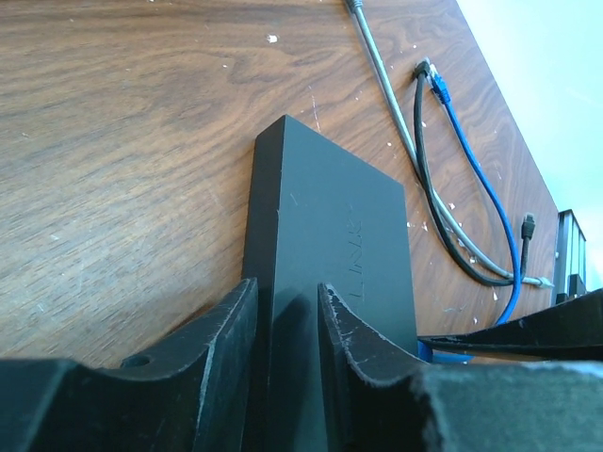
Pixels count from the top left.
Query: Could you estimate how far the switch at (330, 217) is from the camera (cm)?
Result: 17.5 cm
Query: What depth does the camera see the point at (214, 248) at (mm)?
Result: 159 mm
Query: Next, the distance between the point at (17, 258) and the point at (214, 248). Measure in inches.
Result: 2.7 in
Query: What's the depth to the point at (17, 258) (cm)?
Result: 11.2 cm
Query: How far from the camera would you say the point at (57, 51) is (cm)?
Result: 13.7 cm
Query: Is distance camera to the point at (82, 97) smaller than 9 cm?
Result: nope
